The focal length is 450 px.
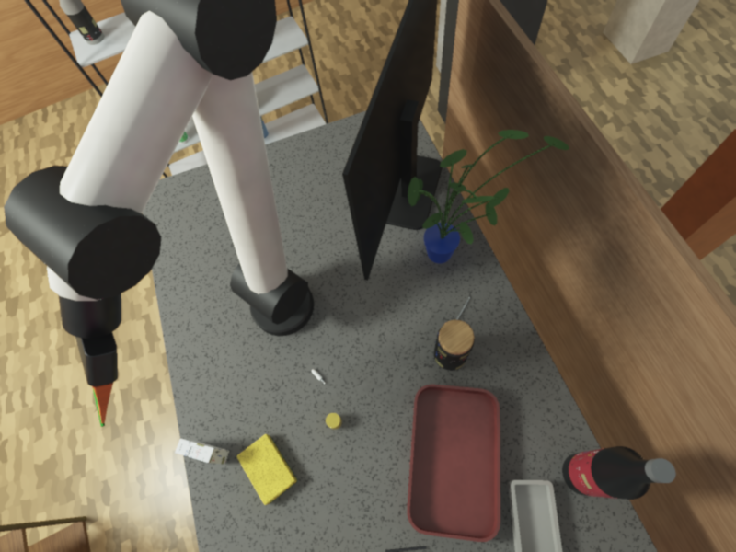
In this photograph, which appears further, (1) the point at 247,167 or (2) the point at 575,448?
(2) the point at 575,448

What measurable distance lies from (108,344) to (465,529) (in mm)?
696

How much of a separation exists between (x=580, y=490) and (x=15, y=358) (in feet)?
7.711

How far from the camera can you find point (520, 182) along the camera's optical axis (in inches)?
44.23

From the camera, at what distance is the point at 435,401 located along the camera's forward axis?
94.3cm

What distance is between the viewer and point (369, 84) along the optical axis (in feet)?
8.501

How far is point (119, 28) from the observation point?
1.509m

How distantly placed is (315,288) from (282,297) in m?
0.189

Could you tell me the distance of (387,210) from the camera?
101.5 centimetres

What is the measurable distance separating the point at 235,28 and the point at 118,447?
1.917 metres

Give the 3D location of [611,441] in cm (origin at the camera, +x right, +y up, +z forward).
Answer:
(61.1, -41.5, 113.6)

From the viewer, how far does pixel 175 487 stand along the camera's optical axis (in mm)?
1782

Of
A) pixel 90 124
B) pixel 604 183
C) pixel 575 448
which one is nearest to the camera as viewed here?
pixel 90 124

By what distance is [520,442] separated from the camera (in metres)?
0.901

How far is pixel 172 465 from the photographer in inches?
71.52

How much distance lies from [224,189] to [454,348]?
48.9 cm

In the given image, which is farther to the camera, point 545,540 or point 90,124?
point 545,540

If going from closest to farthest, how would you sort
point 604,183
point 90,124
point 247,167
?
point 90,124
point 247,167
point 604,183

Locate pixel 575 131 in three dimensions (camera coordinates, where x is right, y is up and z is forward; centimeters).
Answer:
(38.7, 27.0, 84.2)

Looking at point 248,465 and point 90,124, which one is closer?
point 90,124

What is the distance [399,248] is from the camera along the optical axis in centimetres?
110.1

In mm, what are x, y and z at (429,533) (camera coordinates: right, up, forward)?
(111, -466, 820)

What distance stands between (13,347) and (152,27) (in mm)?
2241
